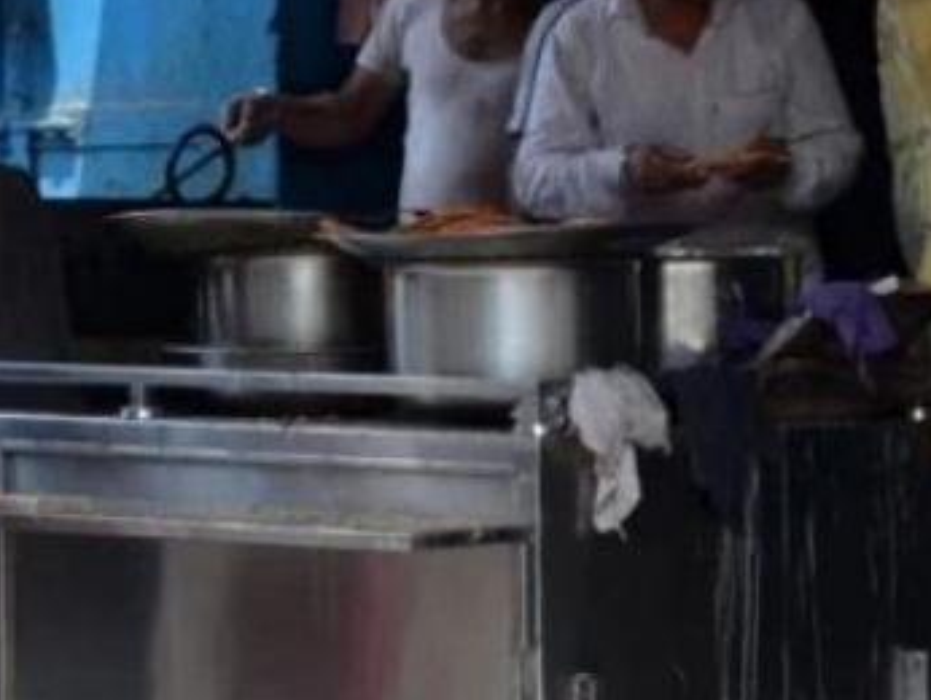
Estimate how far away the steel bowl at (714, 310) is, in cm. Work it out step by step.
Edges: (642, 292), (800, 292)
Real size ≈ 26.5 cm
Size in the image = 800 - 642 = 158 px
Focal length ≈ 6480 px
Distance from the camera = focal length * real size / size in the image = 6480 * 26.5 / 158 = 1086.8 cm
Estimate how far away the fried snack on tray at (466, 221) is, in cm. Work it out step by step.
Edges: (399, 221), (517, 217)
Real size ≈ 20.3 cm
Size in the image = sqrt((517 - 399)^2 + (221 - 217)^2) = 118 px
Distance from the camera = focal length * real size / size in the image = 6480 * 20.3 / 118 = 1114.8 cm
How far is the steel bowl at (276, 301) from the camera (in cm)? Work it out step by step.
Edges: (198, 299), (373, 298)
Real size ≈ 31.3 cm
Size in the image = sqrt((373 - 198)^2 + (299 - 298)^2) = 175 px
Distance from the camera = focal length * real size / size in the image = 6480 * 31.3 / 175 = 1159.0 cm
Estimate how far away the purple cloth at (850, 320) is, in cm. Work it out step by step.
Edges: (821, 282), (892, 350)
Real size ≈ 16.6 cm
Size in the image = sqrt((892 - 821)^2 + (350 - 282)^2) = 98 px
Distance from the camera = focal length * real size / size in the image = 6480 * 16.6 / 98 = 1097.6 cm
